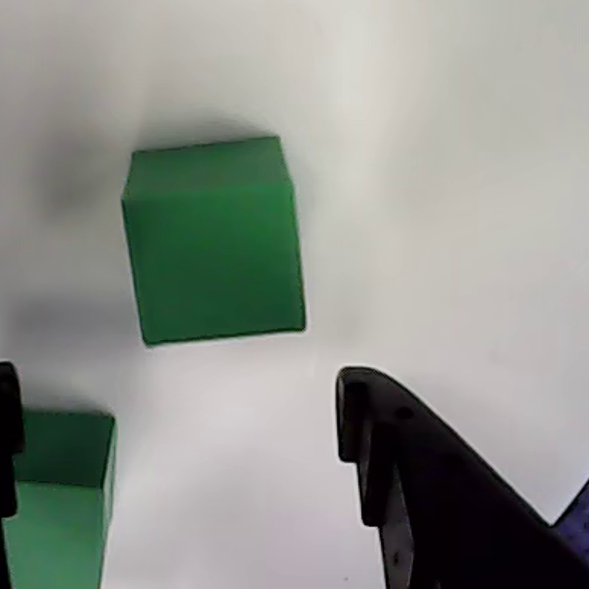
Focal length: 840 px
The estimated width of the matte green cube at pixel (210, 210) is 2.0 cm.
